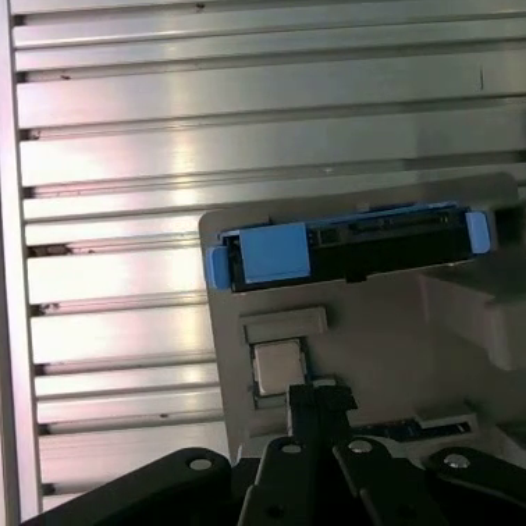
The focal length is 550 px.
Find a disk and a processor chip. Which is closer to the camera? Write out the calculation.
Disk: at (347, 249), depth ≈ 22.2 cm
Processor chip: at (281, 366), depth ≈ 35.6 cm
Comparison: 22.2 < 35.6
Closer: disk
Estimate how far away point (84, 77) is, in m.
0.38
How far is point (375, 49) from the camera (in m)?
0.39
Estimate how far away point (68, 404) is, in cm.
37.0
